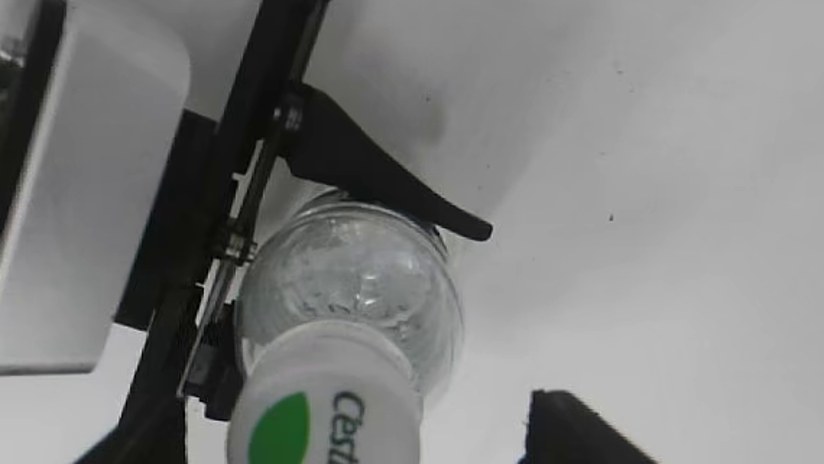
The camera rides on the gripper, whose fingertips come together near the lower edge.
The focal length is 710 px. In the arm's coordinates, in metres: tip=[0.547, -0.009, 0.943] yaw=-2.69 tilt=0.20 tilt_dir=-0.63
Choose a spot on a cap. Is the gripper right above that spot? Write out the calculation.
Cap: pixel (321, 445)
Spot straight below the gripper: (358, 447)
Offset right in the picture ≈ -0.005 m
Offset up in the picture ≈ 0.005 m
Picture right, in the arm's axes = (cos(yaw), sin(yaw)) = (cos(-2.69), sin(-2.69)) = (-0.900, -0.436)
Picture up, in the arm's axes = (-sin(yaw), cos(yaw)) = (0.436, -0.900)
Move = offset right × picture right + offset up × picture up = -0.005 × (-0.900, -0.436) + 0.005 × (0.436, -0.900) = (0.007, -0.002) m
New position = tip + move = (0.547, -0.009) + (0.007, -0.002) = (0.554, -0.011) m
Length of the move = √(0.007² + (-0.002)²) = 0.007 m
Lined up (within 0.02 m)? 0.007 < 0.02, so yes
